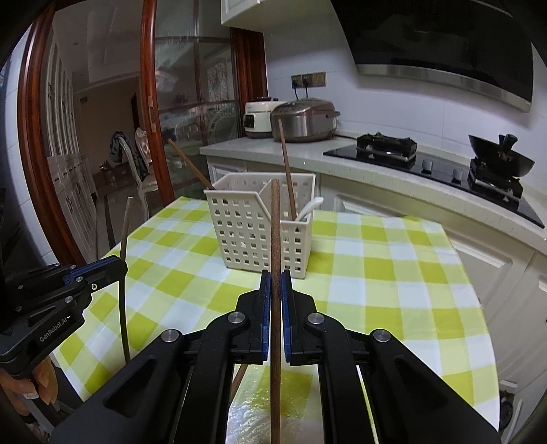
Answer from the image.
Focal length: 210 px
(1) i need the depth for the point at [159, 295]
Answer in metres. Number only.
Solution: 0.307
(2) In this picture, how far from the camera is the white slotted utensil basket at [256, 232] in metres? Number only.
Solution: 0.302
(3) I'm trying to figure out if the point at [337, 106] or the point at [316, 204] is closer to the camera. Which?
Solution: point at [316, 204]
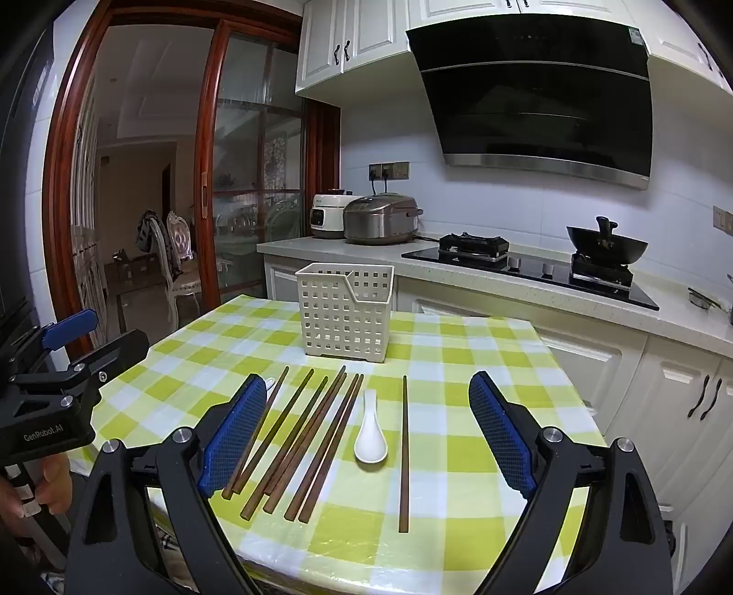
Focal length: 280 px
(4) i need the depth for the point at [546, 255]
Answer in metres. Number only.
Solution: 1.003
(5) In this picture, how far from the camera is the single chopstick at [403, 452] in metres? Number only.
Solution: 0.280
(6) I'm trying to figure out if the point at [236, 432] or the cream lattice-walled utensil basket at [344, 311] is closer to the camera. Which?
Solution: point at [236, 432]
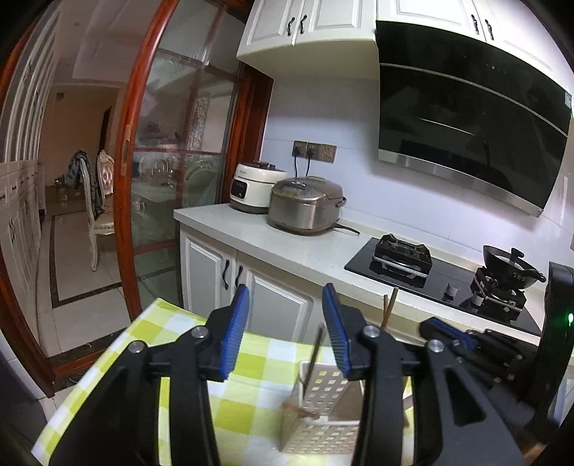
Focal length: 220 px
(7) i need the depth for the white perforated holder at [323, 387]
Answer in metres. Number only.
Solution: 0.233
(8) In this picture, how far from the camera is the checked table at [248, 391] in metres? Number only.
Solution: 0.302
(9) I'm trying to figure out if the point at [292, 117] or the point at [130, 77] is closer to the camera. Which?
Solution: point at [130, 77]
